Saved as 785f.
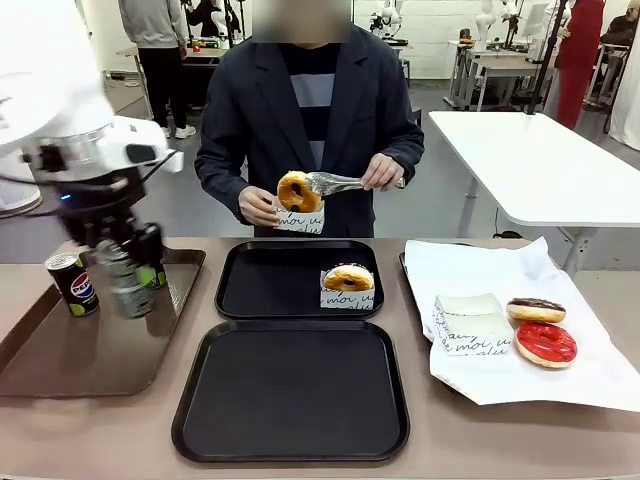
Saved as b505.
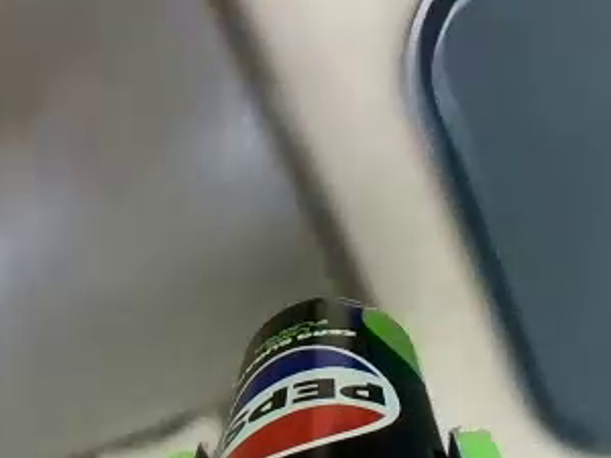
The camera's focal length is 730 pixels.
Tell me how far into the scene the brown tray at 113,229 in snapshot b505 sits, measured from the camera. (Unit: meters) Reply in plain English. I'd estimate 0.356 m.
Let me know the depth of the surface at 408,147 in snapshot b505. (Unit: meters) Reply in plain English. Roughly 0.340 m from the viewpoint.
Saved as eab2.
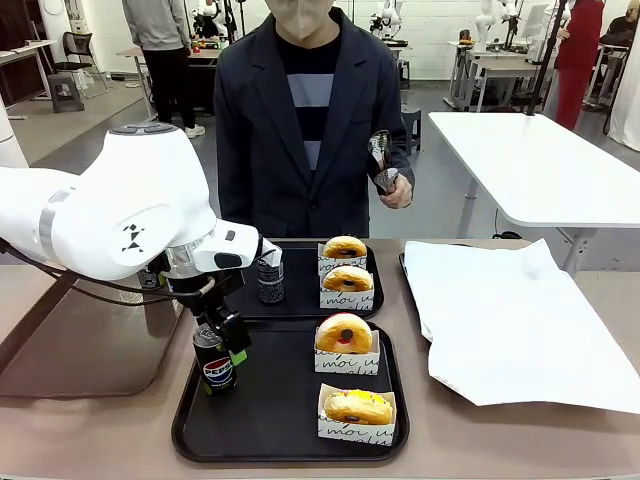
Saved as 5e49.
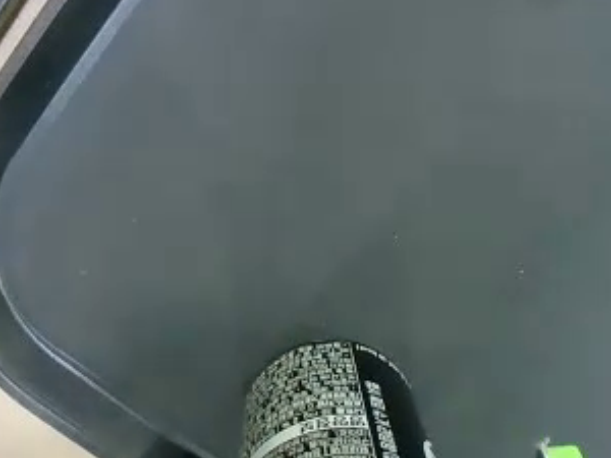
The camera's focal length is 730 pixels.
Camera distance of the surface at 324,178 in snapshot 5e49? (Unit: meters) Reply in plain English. Roughly 0.213 m from the viewpoint.
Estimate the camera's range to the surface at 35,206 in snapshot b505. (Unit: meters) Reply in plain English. It's roughly 0.356 m from the lens.
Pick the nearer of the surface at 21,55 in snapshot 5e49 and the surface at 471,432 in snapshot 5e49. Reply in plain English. Pretty sure it's the surface at 21,55 in snapshot 5e49.
